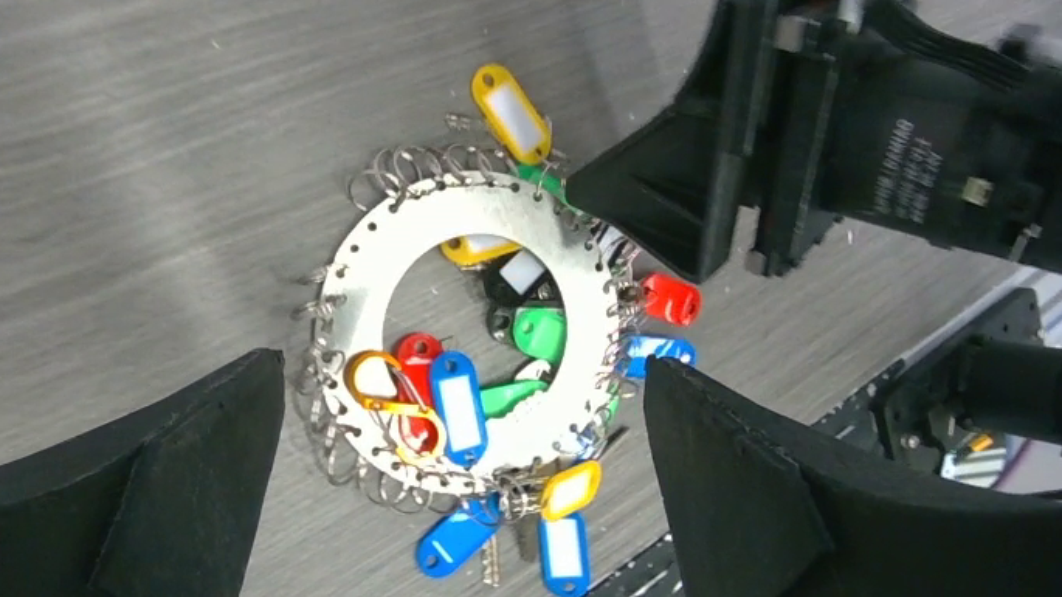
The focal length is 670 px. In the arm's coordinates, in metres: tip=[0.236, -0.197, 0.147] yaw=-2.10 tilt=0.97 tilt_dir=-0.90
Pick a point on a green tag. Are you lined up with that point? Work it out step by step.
Green tag: at (503, 394)
Where the gripper would land, going straight down: (312, 326)
Gap right in the image ≈ 0.085 m
Gap up in the image ≈ -0.033 m
Image right, in the arm's axes = (cos(yaw), sin(yaw)) = (cos(-2.10), sin(-2.10)) = (-0.505, -0.863)
Image up, in the arm's axes = (-sin(yaw), cos(yaw)) = (0.863, -0.505)
Move = gap right × image right + gap up × image up = 0.085 × (-0.505, -0.863) + (-0.033) × (0.863, -0.505) = (-0.071, -0.057) m
Goal = tip + move = (0.236, -0.197) + (-0.071, -0.057) = (0.165, -0.254) m
Distance to move = √((-0.071)² + (-0.057)²) = 0.091 m
Lined up (within 0.02 m)? 0.091 ≥ 0.02, so no
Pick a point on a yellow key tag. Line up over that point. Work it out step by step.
Yellow key tag: at (515, 123)
Where the gripper would land, going straight down: (312, 326)
Gap right in the image ≈ 0.087 m
Gap up in the image ≈ 0.088 m
Image right, in the arm's axes = (cos(yaw), sin(yaw)) = (cos(-2.10), sin(-2.10)) = (-0.505, -0.863)
Image up, in the arm's axes = (-sin(yaw), cos(yaw)) = (0.863, -0.505)
Move = gap right × image right + gap up × image up = 0.087 × (-0.505, -0.863) + 0.088 × (0.863, -0.505) = (0.032, -0.120) m
Goal = tip + move = (0.236, -0.197) + (0.032, -0.120) = (0.268, -0.317) m
Distance to move = √(0.032² + (-0.120)²) = 0.124 m
Lined up before moving (within 0.02 m)? 0.124 ≥ 0.02, so no
